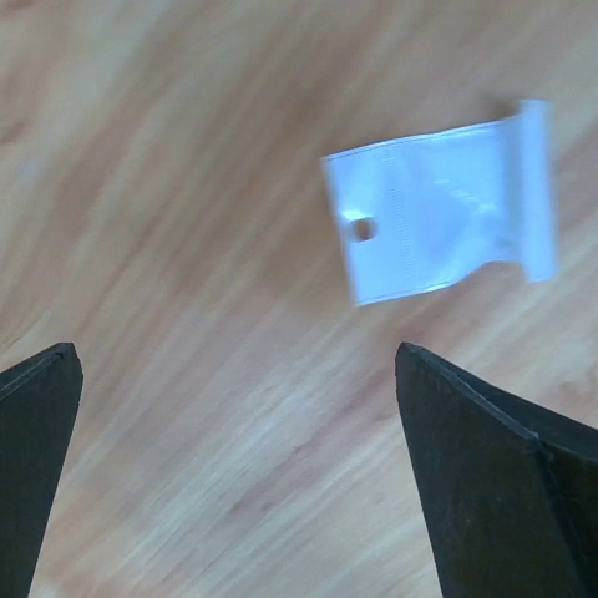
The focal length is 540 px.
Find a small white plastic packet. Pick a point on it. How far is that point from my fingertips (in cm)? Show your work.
Where the fingertips would meet: at (216, 360), depth ≈ 14.9 cm
Small white plastic packet: at (442, 196), depth ≈ 17.1 cm
Ahead = object depth - fingertip depth = 17.1 - 14.9 = 2.2 cm
Right of the fingertips ≈ 7.2 cm
Down from the fingertips ≈ -5.0 cm
Straight-line distance = √(ahead² + right² + down²) = √(2.2² + 7.2² + (-5.0)²) = 9.0 cm
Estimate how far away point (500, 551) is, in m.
0.090
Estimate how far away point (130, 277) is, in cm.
20.0
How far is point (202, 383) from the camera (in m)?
0.205
